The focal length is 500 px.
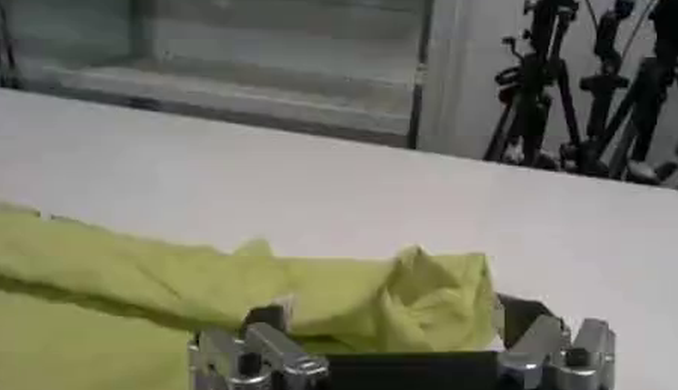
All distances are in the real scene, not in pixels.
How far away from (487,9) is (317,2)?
48.3 centimetres

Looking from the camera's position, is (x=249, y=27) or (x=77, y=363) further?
(x=249, y=27)

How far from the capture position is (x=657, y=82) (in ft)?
3.399

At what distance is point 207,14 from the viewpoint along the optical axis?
1517 millimetres

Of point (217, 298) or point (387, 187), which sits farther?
point (387, 187)

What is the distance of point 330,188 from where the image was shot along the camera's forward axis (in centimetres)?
50.4

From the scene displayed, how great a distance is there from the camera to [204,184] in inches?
19.61

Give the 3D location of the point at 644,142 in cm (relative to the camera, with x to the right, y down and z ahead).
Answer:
(70.9, -12.3, 109.6)

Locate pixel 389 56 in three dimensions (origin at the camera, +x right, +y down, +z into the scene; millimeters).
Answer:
(143, -385, 1392)

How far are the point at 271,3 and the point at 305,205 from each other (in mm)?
1136

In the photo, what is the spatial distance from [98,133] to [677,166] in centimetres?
124.9

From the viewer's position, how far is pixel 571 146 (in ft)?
3.622

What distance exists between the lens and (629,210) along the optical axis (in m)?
0.496

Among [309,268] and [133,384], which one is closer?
[133,384]

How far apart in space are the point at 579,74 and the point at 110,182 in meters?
1.324

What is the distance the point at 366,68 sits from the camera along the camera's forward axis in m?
1.424

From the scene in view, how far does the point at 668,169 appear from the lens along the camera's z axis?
1.155m
